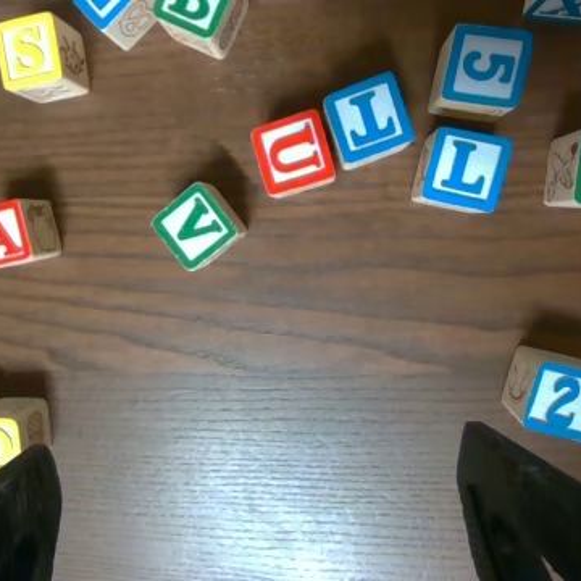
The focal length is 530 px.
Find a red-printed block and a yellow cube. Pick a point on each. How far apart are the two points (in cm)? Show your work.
Red-printed block: at (289, 139), depth ≈ 22.2 cm
Yellow cube: at (42, 57), depth ≈ 23.5 cm
Gap in the image plane ≈ 11.8 cm
Depth gap = 23.5 - 22.2 = 1.3 cm
Distance = sqrt(gap in the image plane^2 + depth gap^2) = sqrt(11.8^2 + 1.3^2) = 11.9 cm
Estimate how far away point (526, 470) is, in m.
0.073
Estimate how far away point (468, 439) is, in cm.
9.2
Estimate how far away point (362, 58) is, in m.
0.242
